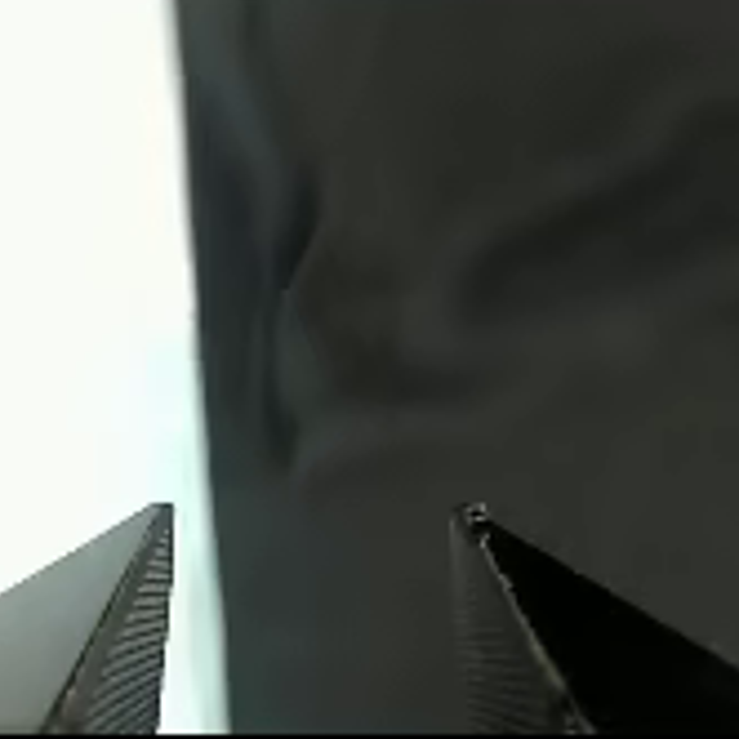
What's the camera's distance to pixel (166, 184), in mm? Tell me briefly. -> Pixel (166, 184) has a depth from the camera of 194 millimetres.
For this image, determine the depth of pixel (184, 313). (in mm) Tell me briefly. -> From the lens, pixel (184, 313) is about 205 millimetres away.
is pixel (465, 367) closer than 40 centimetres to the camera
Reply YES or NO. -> YES
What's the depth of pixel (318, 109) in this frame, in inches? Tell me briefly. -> Pixel (318, 109) is at a depth of 7.8 inches.
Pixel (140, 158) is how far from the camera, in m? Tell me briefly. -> Pixel (140, 158) sits 0.190 metres from the camera.
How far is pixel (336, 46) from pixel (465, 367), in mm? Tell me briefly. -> Taking depth into account, pixel (336, 46) and pixel (465, 367) are 74 millimetres apart.
